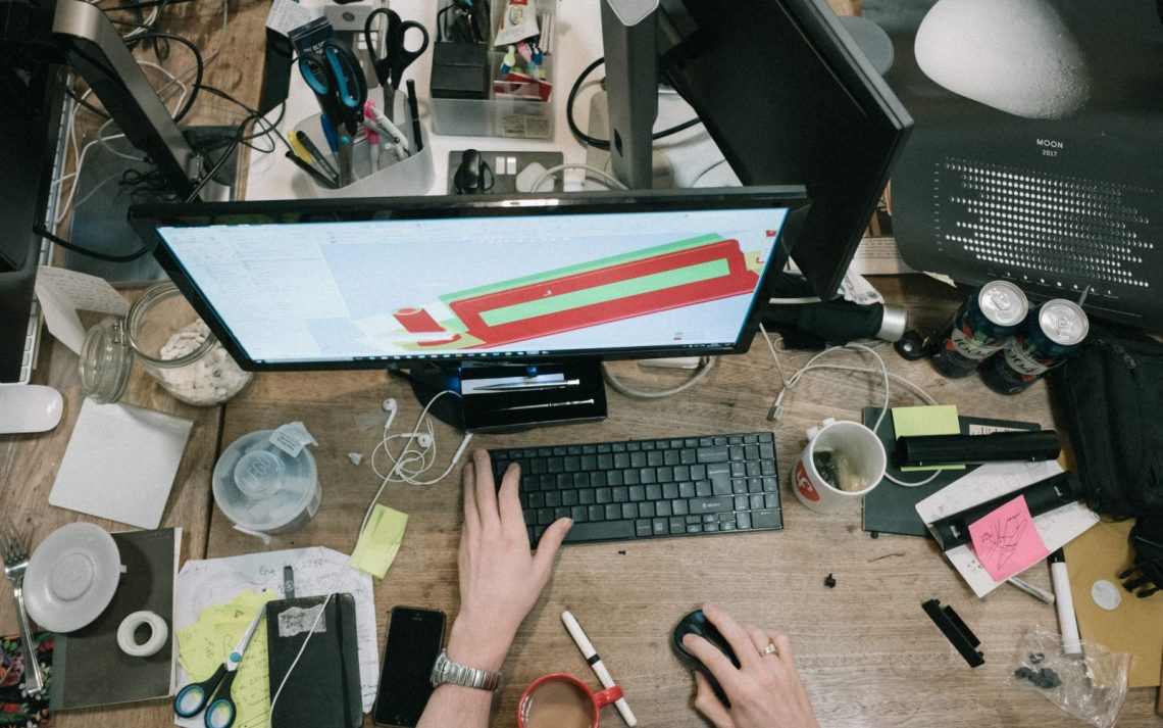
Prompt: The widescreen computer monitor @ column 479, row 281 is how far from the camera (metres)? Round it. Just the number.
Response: 0.90

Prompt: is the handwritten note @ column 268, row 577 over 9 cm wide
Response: yes

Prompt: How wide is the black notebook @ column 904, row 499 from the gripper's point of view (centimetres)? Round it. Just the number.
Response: 16

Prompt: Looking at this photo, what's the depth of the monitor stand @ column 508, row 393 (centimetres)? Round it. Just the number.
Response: 111

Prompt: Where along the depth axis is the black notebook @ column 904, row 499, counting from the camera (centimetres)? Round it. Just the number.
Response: 109

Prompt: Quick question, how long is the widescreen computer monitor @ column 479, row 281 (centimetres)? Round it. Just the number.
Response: 58

